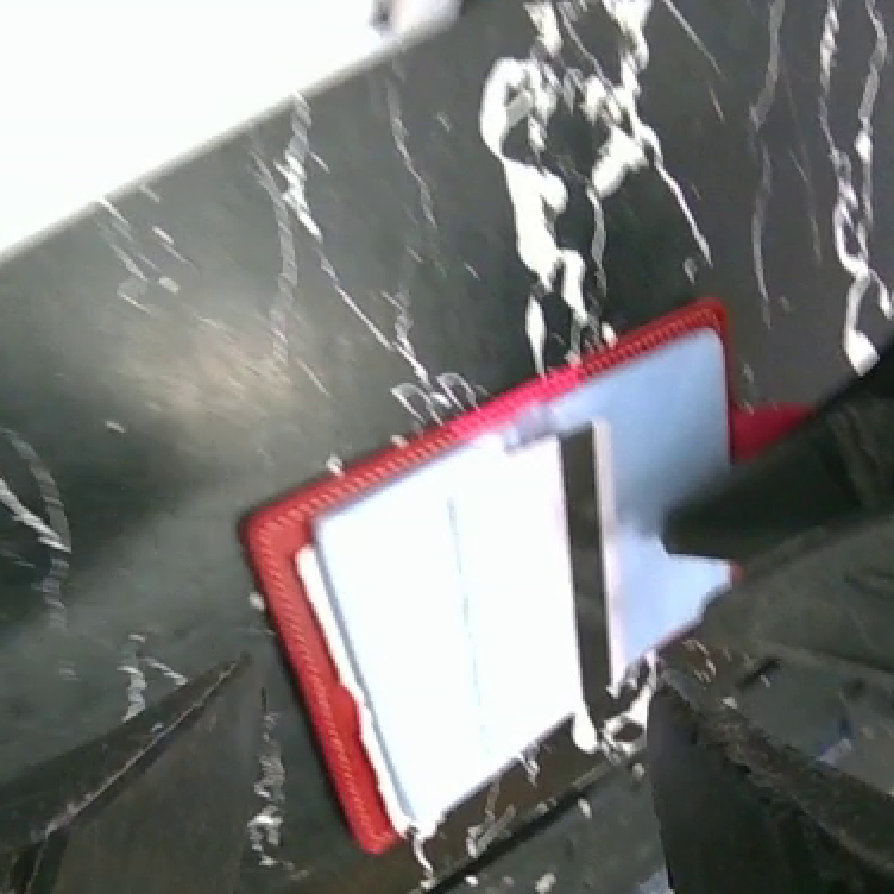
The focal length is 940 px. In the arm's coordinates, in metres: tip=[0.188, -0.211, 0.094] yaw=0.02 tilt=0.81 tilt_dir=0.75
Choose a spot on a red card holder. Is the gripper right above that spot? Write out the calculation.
Red card holder: pixel (300, 567)
Where the gripper would land: (243, 547)
Error right in the image ≈ 0.012 m
Error up in the image ≈ -0.006 m
Image right, in the arm's axes = (cos(yaw), sin(yaw)) = (cos(0.02), sin(0.02)) = (1.000, 0.020)
Image up, in the arm's axes = (-sin(yaw), cos(yaw)) = (-0.020, 1.000)
Move = error right × image right + error up × image up = 0.012 × (1.000, 0.020) + (-0.006) × (-0.020, 1.000) = (0.012, -0.006) m
New position = tip + move = (0.188, -0.211) + (0.012, -0.006) = (0.200, -0.217) m
Length of the move = √(0.012² + (-0.006)²) = 0.013 m
Lined up (within 0.02 m)? 0.013 < 0.02, so yes
